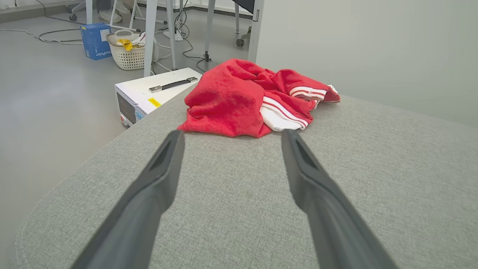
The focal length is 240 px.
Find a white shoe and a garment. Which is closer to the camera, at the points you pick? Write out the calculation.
White shoe: pixel (106, 14), depth ≈ 195.4 cm
Garment: pixel (246, 100), depth ≈ 30.8 cm
Compare the depths: 30.8 < 195.4
Closer: garment
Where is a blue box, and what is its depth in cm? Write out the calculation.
Pixel: (95, 31)
Opposite edges: (94, 24), (100, 58)
Span in pixels = √((100 - 94)² + (58 - 24)²) = 35 px
Actual span ≈ 19.0 cm
Distance from the camera = focal length × actual span / span in pixels = 240 × 19.0 / 35 = 130.3 cm
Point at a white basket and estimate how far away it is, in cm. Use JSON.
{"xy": [128, 58], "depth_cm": 121.2}
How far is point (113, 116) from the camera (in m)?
1.00
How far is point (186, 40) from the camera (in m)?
1.81
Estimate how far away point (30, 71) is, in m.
1.34
